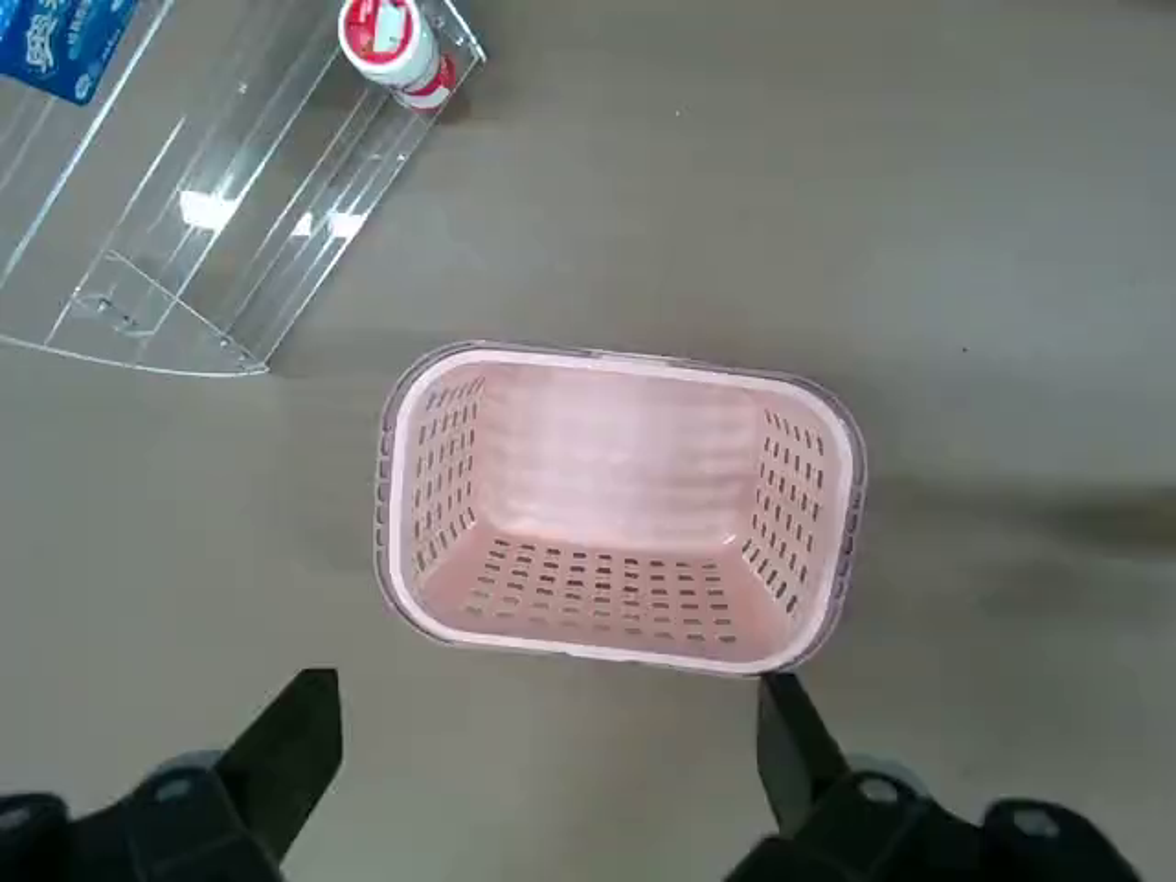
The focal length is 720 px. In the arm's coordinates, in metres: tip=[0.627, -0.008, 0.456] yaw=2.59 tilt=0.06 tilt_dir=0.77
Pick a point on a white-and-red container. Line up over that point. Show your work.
White-and-red container: pixel (386, 35)
Where the gripper would land: (597, 414)
Error right in the picture ≈ -0.129 m
Error up in the picture ≈ 0.255 m
Picture right, in the arm's axes = (cos(yaw), sin(yaw)) = (cos(2.59), sin(2.59)) = (-0.852, 0.524)
Picture up, in the arm's axes = (-sin(yaw), cos(yaw)) = (-0.524, -0.852)
Move = error right × picture right + error up × picture up = -0.129 × (-0.852, 0.524) + 0.255 × (-0.524, -0.852) = (-0.024, -0.285) m
Goal = tip + move = (0.627, -0.008) + (-0.024, -0.285) = (0.603, -0.293) m
Distance to move = √((-0.024)² + (-0.285)²) = 0.286 m
Lined up before moving (within 0.02 m)? 0.286 ≥ 0.02, so no
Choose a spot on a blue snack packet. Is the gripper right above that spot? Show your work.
Blue snack packet: pixel (59, 45)
Where the gripper would land: (597, 414)
Error right in the picture ≈ -0.257 m
Error up in the picture ≈ 0.212 m
Picture right, in the arm's axes = (cos(yaw), sin(yaw)) = (cos(2.59), sin(2.59)) = (-0.852, 0.524)
Picture up, in the arm's axes = (-sin(yaw), cos(yaw)) = (-0.524, -0.852)
Move = error right × picture right + error up × picture up = -0.257 × (-0.852, 0.524) + 0.212 × (-0.524, -0.852) = (0.108, -0.315) m
Goal = tip + move = (0.627, -0.008) + (0.108, -0.315) = (0.735, -0.323) m
Distance to move = √(0.108² + (-0.315)²) = 0.333 m
Lined up (within 0.02 m)? 0.333 ≥ 0.02, so no
